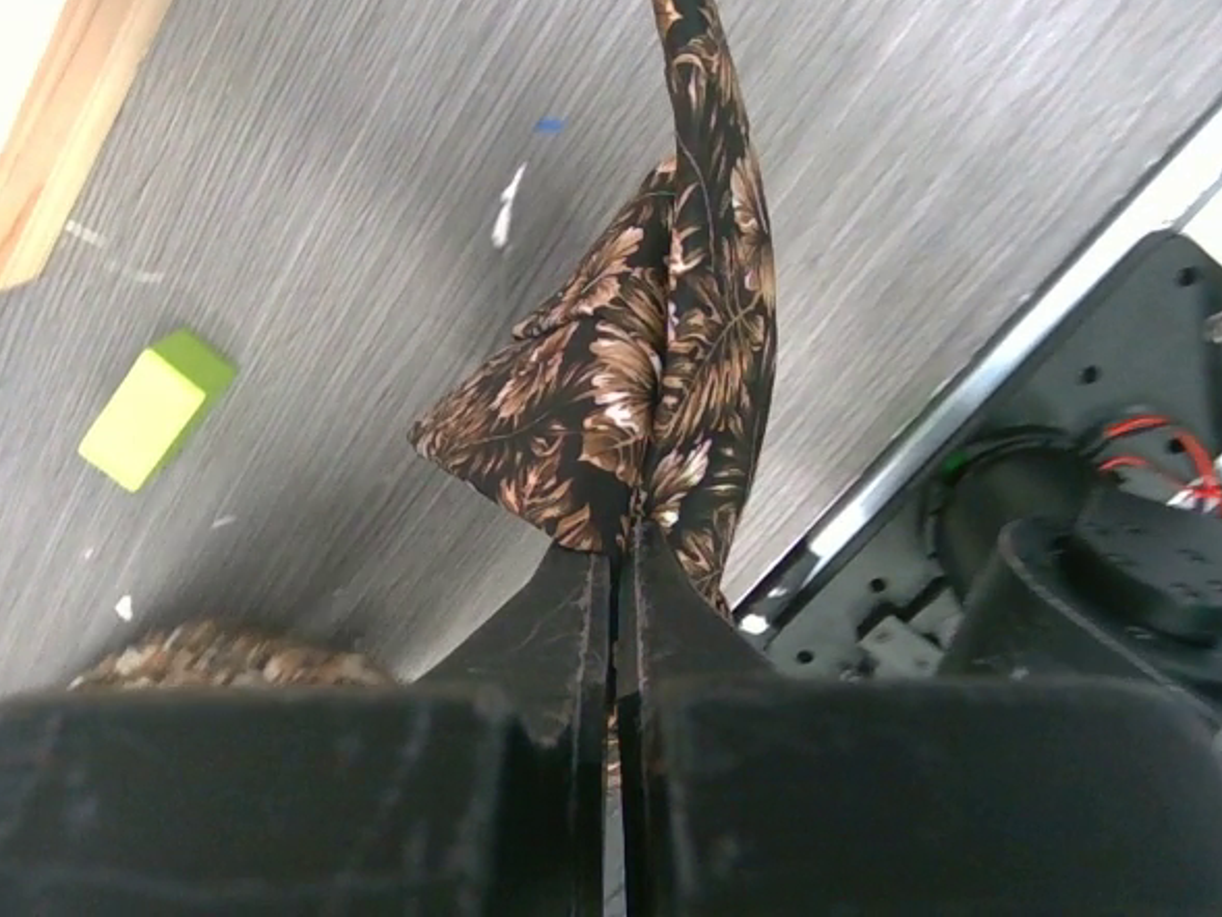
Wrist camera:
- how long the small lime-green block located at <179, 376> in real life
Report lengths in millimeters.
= 56
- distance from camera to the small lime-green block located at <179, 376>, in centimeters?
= 29.5
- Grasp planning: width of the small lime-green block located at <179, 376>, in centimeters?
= 2.7
